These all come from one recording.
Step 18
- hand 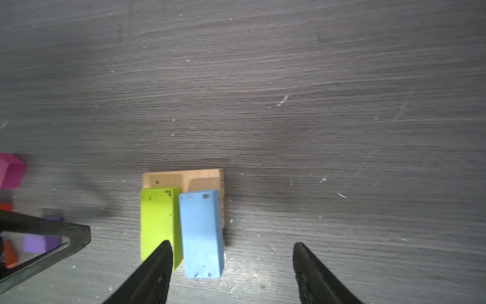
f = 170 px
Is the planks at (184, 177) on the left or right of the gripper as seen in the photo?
Compared with the jaws, the planks at (184, 177) are off to the left.

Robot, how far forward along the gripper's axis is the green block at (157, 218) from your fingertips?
The approach-axis offset between the TCP and the green block at (157, 218) is 4.2 cm.

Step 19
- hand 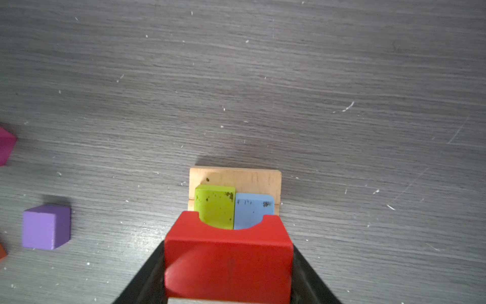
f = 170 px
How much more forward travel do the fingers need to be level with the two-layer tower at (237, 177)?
The two-layer tower at (237, 177) lies ahead of the gripper tips, along the gripper axis, by 5.1 cm.

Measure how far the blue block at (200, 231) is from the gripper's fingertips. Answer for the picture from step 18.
Measured at the fingertips, my distance to the blue block at (200, 231) is 4.6 cm.

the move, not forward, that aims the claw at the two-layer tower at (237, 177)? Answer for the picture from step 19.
In the plane perpendicular to the gripper's axis, the tool must move to align with the two-layer tower at (237, 177) by 0.4 cm to the right and 1.0 cm up.

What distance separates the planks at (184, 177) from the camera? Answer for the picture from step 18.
Looking through the camera, the planks at (184, 177) are about 15.1 cm away.

